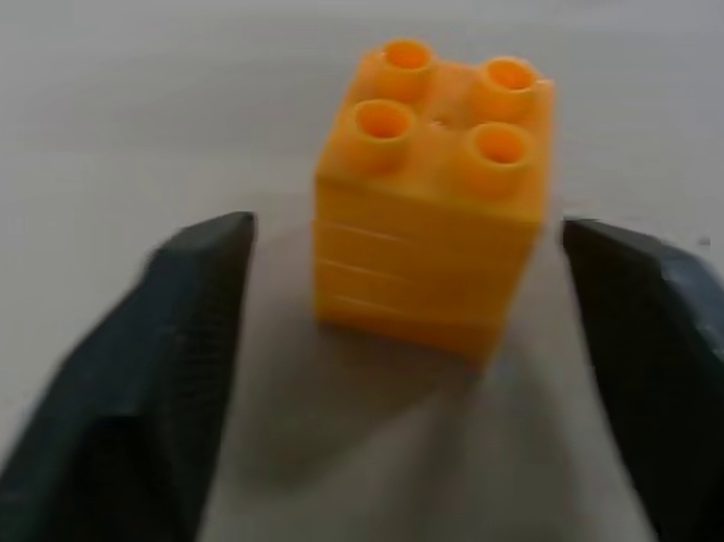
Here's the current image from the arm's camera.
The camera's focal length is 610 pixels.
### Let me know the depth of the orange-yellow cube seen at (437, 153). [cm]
8.8 cm

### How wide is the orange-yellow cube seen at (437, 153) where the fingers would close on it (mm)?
32 mm

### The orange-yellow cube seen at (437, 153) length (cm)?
4.8 cm

